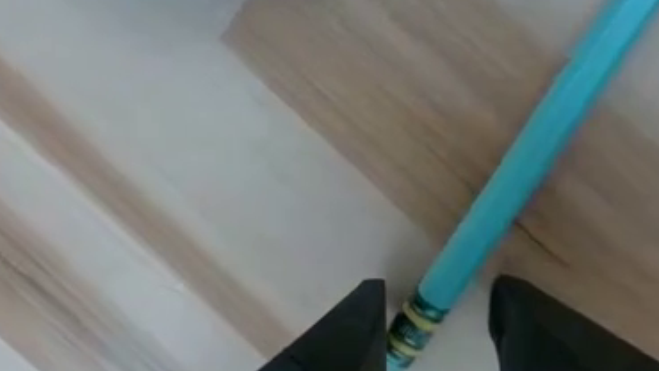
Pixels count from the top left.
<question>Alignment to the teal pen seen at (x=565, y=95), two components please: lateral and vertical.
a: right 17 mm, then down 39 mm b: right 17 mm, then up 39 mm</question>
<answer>b: right 17 mm, then up 39 mm</answer>
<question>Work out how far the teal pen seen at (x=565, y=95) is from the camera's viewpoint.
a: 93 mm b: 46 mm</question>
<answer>a: 93 mm</answer>
